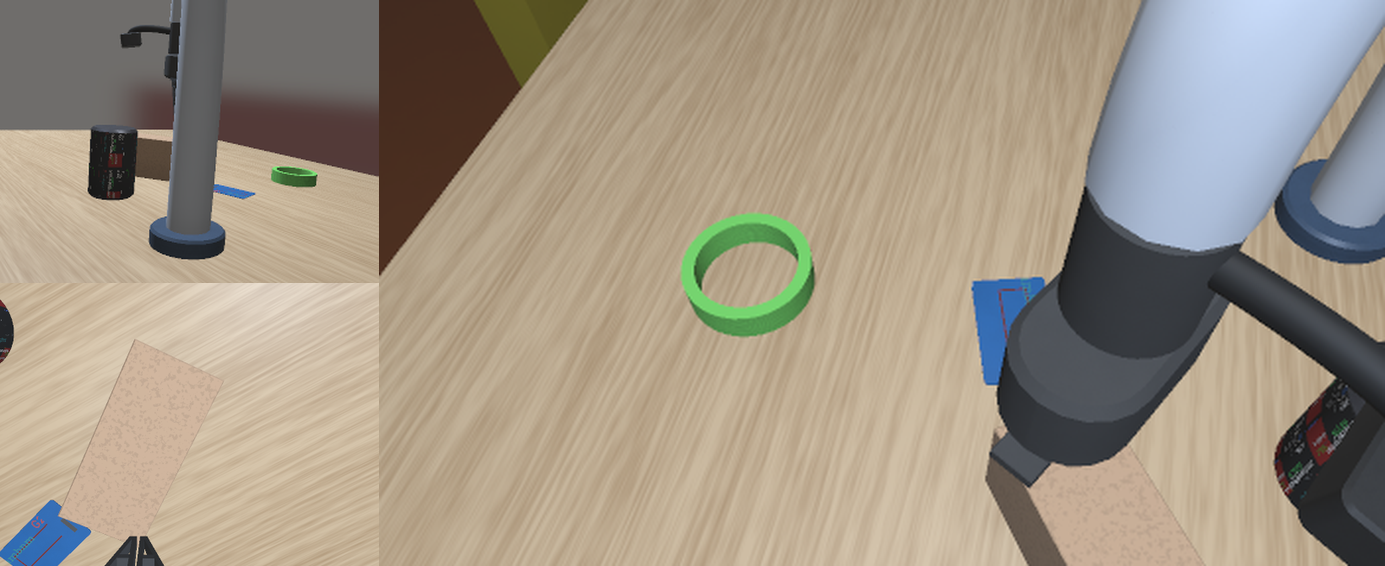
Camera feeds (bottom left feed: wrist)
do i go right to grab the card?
no
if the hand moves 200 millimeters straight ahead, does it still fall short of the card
no
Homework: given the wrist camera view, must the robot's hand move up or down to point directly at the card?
down
